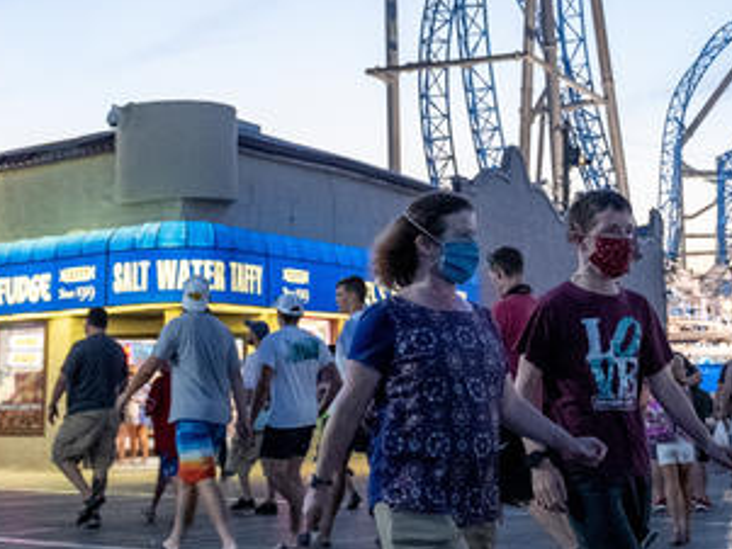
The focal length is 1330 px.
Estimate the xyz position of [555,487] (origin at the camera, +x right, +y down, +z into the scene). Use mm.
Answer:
(551, 626, 4051)

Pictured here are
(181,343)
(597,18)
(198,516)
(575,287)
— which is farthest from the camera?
(597,18)

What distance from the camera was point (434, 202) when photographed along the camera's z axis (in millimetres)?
3739

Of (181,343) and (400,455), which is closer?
(400,455)

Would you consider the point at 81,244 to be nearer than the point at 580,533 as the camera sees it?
No

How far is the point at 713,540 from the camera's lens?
11.0 meters

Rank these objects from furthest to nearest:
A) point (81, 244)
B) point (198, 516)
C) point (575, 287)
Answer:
point (81, 244) → point (198, 516) → point (575, 287)

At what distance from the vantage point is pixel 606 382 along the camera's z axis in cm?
415

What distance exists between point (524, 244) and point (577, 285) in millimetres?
26504

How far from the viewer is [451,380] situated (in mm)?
3630

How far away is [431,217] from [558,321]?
68 centimetres

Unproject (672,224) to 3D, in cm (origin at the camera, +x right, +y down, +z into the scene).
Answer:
(1343, -225, 6103)

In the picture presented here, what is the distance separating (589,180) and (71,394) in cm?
3264

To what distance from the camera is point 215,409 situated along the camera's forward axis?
909cm

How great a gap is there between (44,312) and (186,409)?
518 inches

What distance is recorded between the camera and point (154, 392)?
1212 centimetres

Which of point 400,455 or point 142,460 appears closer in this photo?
point 400,455

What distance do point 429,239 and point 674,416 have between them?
1033 millimetres

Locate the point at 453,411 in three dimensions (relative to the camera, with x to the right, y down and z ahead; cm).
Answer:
(23, 37, 362)

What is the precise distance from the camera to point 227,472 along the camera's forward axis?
47.2ft

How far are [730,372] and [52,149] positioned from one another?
12576mm

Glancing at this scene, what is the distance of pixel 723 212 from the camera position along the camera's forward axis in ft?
233

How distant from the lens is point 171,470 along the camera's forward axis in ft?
41.1
